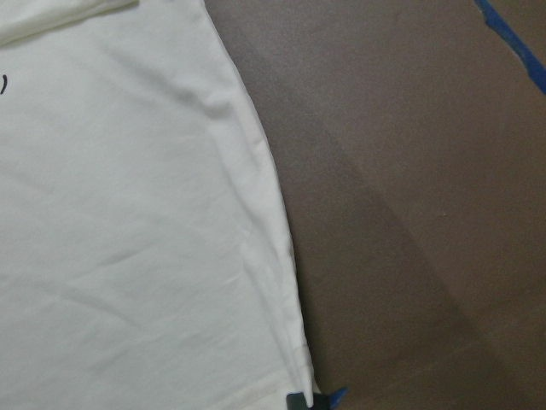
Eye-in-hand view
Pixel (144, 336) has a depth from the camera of nine inches.
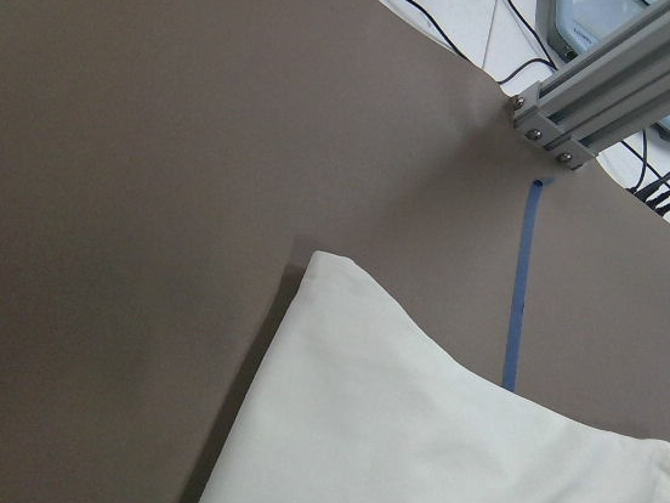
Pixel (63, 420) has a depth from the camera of eight inches.
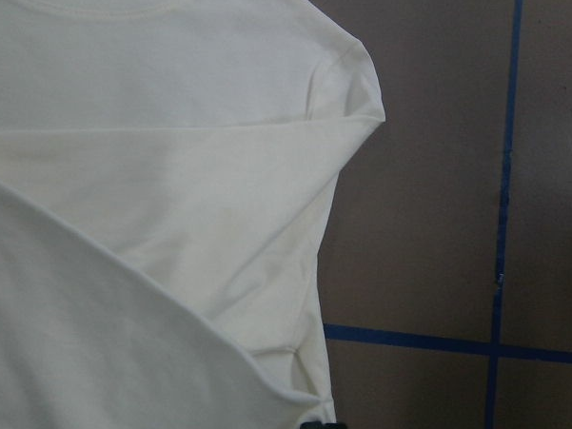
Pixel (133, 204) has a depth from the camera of ten inches.
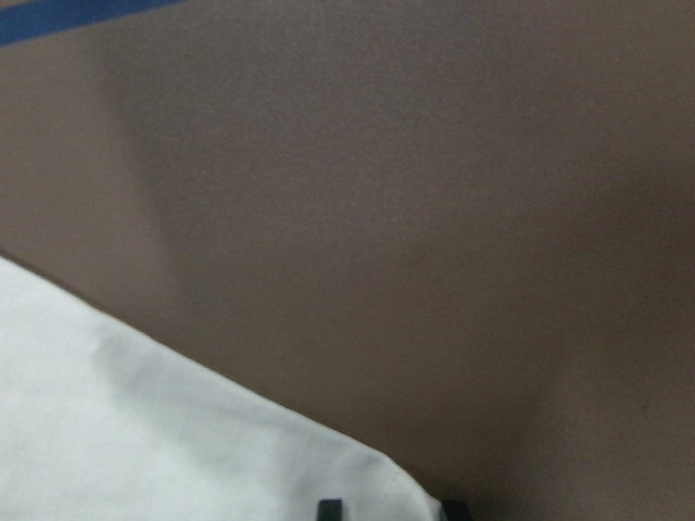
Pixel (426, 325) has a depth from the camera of six inches.
